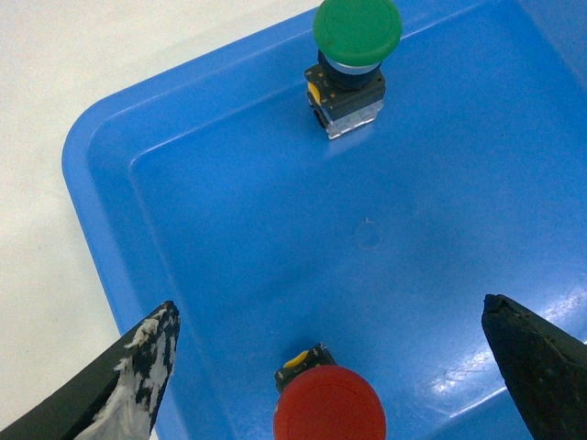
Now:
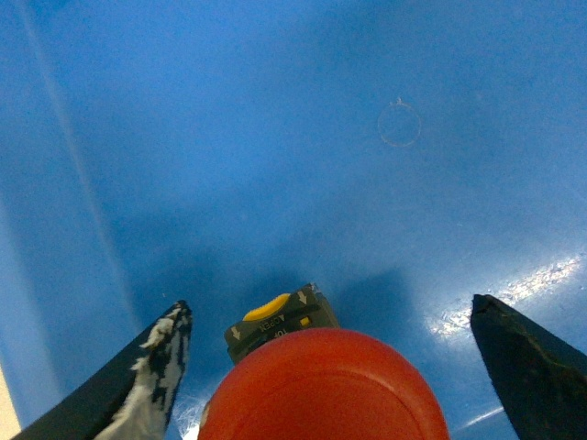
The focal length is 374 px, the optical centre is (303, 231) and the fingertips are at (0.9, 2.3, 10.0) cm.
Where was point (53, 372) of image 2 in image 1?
[184, 426]
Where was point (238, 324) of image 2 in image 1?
[281, 369]
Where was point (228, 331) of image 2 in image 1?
[276, 374]
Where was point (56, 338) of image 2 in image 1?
[181, 402]
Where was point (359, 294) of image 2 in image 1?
[352, 352]
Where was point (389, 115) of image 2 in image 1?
[361, 229]
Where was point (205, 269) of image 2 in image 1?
[256, 336]
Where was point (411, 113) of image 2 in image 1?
[375, 227]
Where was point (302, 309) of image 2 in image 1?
[315, 359]
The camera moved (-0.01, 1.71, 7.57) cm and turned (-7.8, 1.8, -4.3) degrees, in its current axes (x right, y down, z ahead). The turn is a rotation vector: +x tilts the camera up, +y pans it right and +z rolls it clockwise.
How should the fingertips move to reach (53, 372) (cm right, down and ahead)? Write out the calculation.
In image 1: (184, 426)
Lens distortion: small
Without the rotation = (184, 426) rotated by (7.8, -1.8, 4.3) degrees = (166, 358)
Parallax in x = 166 - 53 = 113 px
Pixels from centre = 166 - 303 = -137 px
Depth = (focal length × move right - pixels from centre × move ahead) / parallax = (374 × (-0.01) - (-137) × 7.57) / 113 = (-3.74 - (-1037.09)) / 113 = 1033.35 / 113 = 9.1 cm
Right of the camera = (x - centre x) × depth / focal length = (53 - 303) × 9.1 / 374 = -6.1 cm
Down from the camera = (y - centre y) × depth / focal length = (372 - 231) × 9.1 / 374 = 3.4 cm
From the fingertips = (right, down, depth) - fingertips = (-6.1, 3.4, 9.1) - (0.9, 2.3, 10.0) = (-7.0, 1.1, -0.9) cm
If I closed now, would that point be between the fingertips? no
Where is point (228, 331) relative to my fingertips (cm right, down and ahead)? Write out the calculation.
In image 1: (276, 374)
Lens distortion: small
Without the rotation = (276, 374) rotated by (7.8, -1.8, 4.3) degrees = (257, 316)
Parallax in x = 257 - 228 = 29 px
Pixels from centre = 257 - 303 = -46 px
Depth = (focal length × move right - pixels from centre × move ahead) / parallax = (374 × (-0.01) - (-46) × 7.57) / 29 = (-3.74 - (-348.22)) / 29 = 344.48 / 29 = 11.9 cm
Right of the camera = (x - centre x) × depth / focal length = (228 - 303) × 11.9 / 374 = -2.4 cm
Down from the camera = (y - centre y) × depth / focal length = (331 - 231) × 11.9 / 374 = 3.2 cm
From the fingertips = (right, down, depth) - fingertips = (-2.4, 3.2, 11.9) - (0.9, 2.3, 10.0) = (-3.3, 0.9, 1.9) cm
If I closed now, would that point be between the fingertips? maybe
